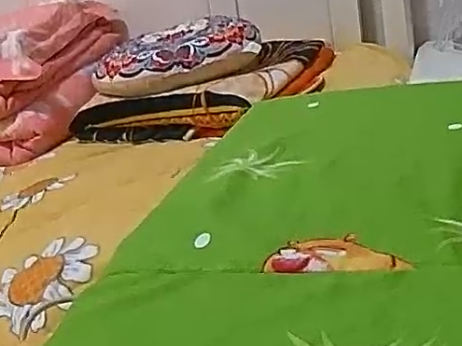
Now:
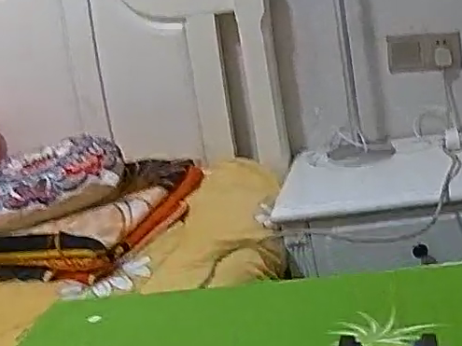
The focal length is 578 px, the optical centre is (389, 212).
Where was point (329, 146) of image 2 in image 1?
[453, 36]
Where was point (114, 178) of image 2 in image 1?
[256, 47]
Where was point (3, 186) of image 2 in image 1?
[143, 52]
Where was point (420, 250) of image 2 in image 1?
out of view
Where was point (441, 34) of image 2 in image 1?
out of view
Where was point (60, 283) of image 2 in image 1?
[200, 139]
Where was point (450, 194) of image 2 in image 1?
out of view
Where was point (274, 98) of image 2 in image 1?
out of view
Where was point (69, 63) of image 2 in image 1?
out of view
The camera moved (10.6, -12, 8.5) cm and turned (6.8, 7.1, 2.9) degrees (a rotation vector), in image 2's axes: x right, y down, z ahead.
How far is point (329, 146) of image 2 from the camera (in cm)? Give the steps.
Same point in image 1: (453, 36)
Lens distortion: too large to triangulate
Depth: about 134.2 cm
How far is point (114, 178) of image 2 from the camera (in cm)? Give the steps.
Same point in image 1: (256, 47)
Lens distortion: too large to triangulate
Depth: about 103.2 cm
